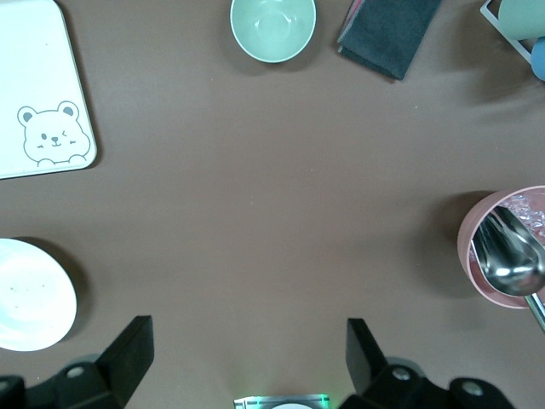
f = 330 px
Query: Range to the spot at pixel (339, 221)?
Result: 57.7 cm
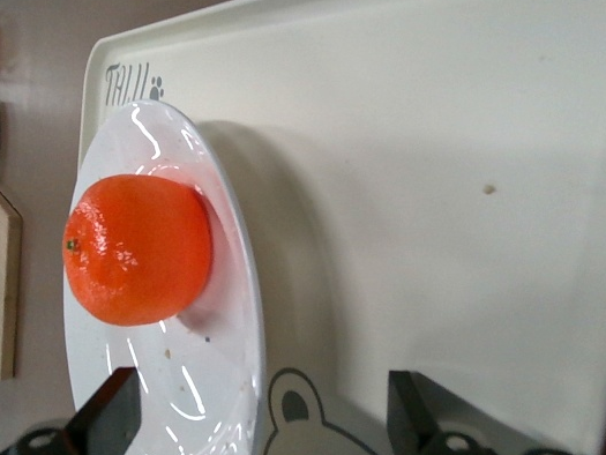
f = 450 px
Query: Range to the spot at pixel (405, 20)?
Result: 14.2 cm
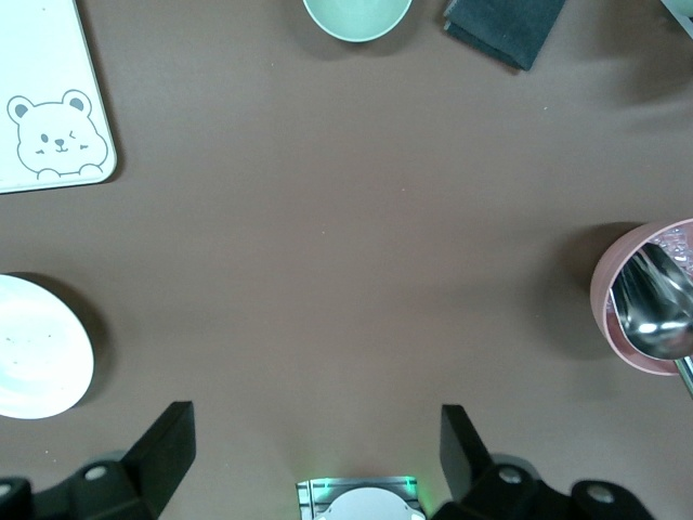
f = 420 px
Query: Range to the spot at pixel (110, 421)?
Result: 64.6 cm
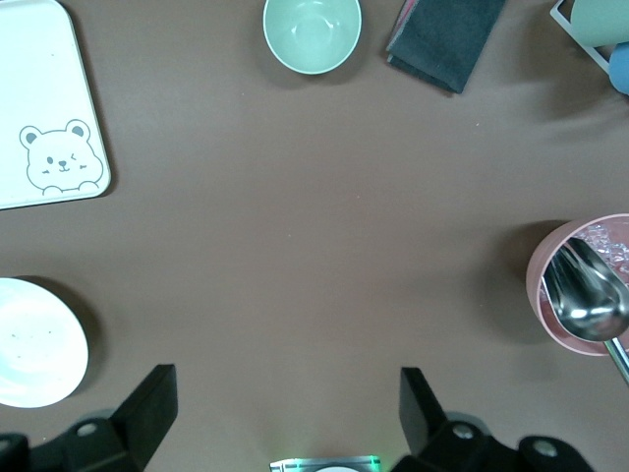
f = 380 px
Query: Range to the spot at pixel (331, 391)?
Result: 63.6 cm
